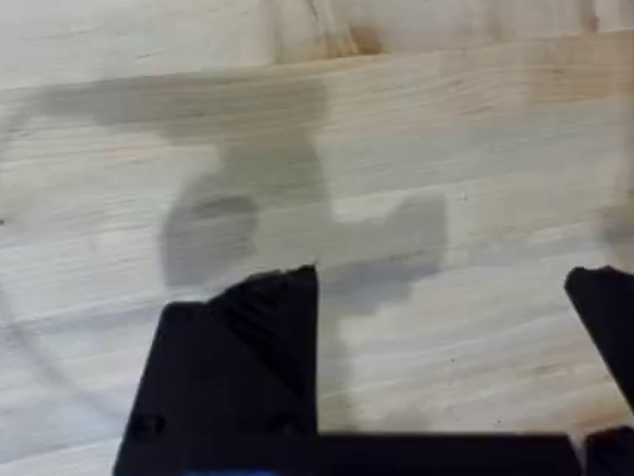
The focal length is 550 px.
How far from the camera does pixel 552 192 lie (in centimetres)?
41.3

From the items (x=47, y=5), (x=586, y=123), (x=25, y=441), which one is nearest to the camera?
(x=47, y=5)

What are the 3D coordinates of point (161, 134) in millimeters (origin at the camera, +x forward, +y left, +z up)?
(345, 97, 64)

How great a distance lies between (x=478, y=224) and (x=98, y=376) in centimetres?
28.3

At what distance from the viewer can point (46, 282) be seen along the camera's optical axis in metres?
0.345

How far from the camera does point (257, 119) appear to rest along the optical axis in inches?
14.05

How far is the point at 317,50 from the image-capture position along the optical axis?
0.358 m

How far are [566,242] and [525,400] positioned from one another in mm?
130

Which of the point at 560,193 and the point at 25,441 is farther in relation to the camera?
the point at 560,193

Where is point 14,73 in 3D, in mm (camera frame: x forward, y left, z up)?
(322, 176, 95)

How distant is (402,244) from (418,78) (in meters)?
0.114

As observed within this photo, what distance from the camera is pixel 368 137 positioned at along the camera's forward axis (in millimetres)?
375

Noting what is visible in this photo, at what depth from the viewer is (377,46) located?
0.366m

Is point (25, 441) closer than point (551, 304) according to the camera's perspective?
Yes

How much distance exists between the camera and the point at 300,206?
0.373 m

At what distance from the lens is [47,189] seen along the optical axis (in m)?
0.336

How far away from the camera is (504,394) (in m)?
0.435

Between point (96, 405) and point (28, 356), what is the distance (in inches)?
2.10

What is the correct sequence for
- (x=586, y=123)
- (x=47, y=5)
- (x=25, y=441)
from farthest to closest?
(x=586, y=123) > (x=25, y=441) > (x=47, y=5)

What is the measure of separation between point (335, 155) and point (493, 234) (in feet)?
0.441

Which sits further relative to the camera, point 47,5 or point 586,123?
point 586,123

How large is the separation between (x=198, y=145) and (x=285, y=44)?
0.084 m

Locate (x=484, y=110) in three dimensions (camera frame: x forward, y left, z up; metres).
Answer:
(0.391, -0.118, 0.090)
